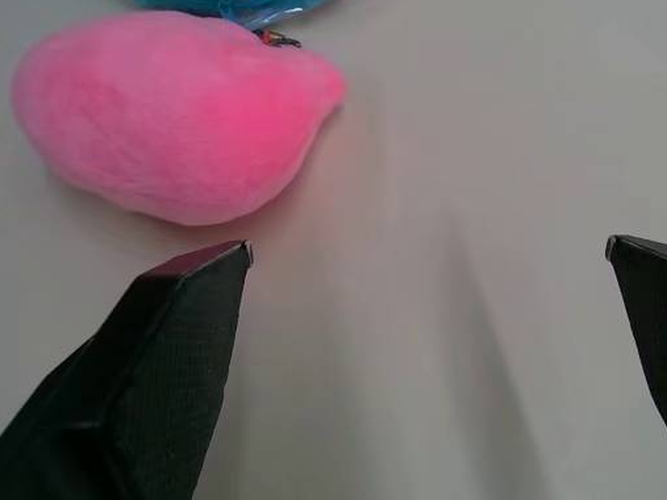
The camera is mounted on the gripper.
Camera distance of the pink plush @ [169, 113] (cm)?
14.1 centimetres
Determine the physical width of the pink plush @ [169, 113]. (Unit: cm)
8.7 centimetres
